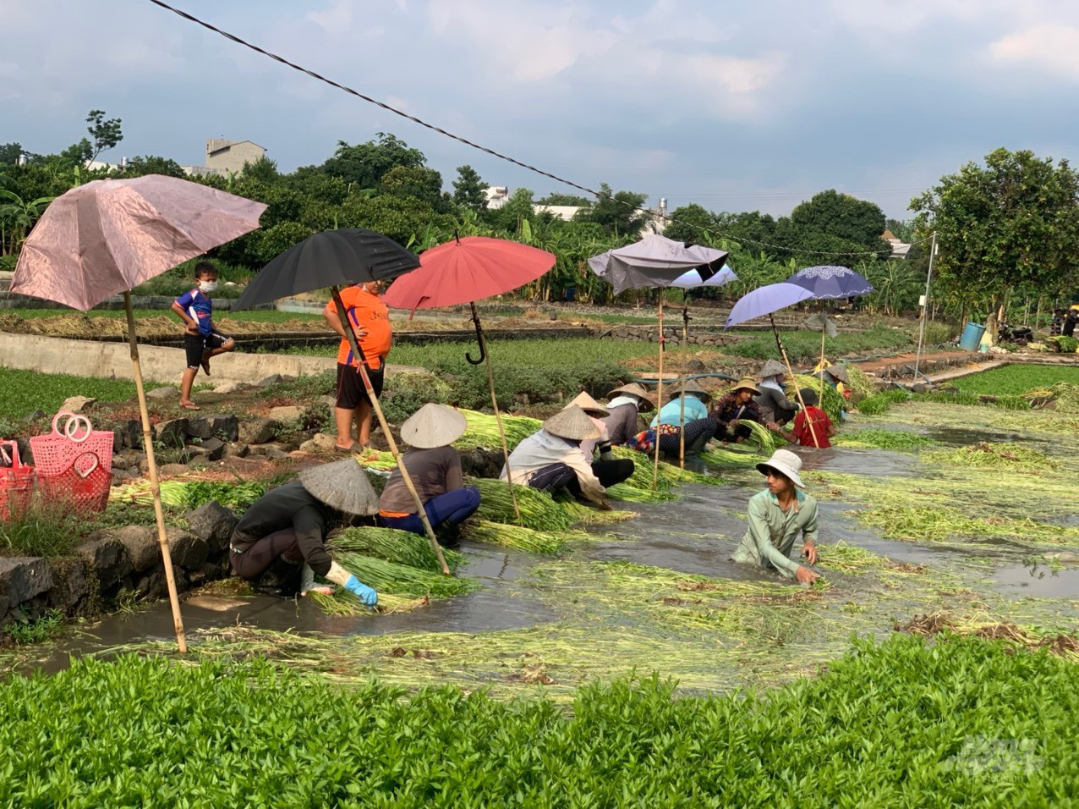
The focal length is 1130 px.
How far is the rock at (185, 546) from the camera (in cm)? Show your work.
Edge pixels: (188, 531), (188, 570)
True span ≈ 21.9 cm
Span in pixels = 570 − 531 = 39 px
Depth = focal length × true span / span in pixels = 1130 × 21.9 / 39 = 634.5 cm
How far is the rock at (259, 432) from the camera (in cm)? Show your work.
Edge pixels: (238, 430), (275, 430)
True span ≈ 32.6 cm
Span in pixels = 275 − 238 = 37 px
Depth = focal length × true span / span in pixels = 1130 × 32.6 / 37 = 995.6 cm
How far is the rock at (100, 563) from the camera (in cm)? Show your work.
Edge pixels: (90, 538), (118, 582)
True span ≈ 27.2 cm
Span in pixels = √((118 − 90)² + (582 − 538)²) = 52 px
Depth = focal length × true span / span in pixels = 1130 × 27.2 / 52 = 591.1 cm
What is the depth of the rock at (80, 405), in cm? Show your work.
Edge pixels: (62, 403), (94, 403)
True span ≈ 29.4 cm
Span in pixels = 94 − 62 = 32 px
Depth = focal length × true span / span in pixels = 1130 × 29.4 / 32 = 1038.2 cm
